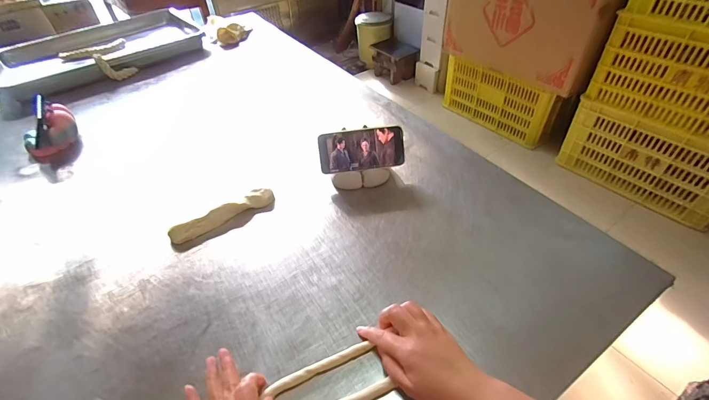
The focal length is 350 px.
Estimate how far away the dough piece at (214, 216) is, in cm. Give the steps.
Opposite edges: (169, 238), (273, 192)
Physical size parallel to the image plane ~ 18.7 cm
Size in pixels = sqrt((273 - 169)**2 + (238 - 192)**2) = 114 px
Depth = focal length * physical size / size in pixels = 350 * 18.7 / 114 = 57.4 cm
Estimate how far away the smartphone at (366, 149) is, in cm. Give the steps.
Opposite edges: (319, 153), (404, 145)
Physical size parallel to the image plane ~ 15.0 cm
Size in pixels = sqrt((404 - 319)**2 + (153 - 145)**2) = 85 px
Depth = focal length * physical size / size in pixels = 350 * 15.0 / 85 = 61.8 cm
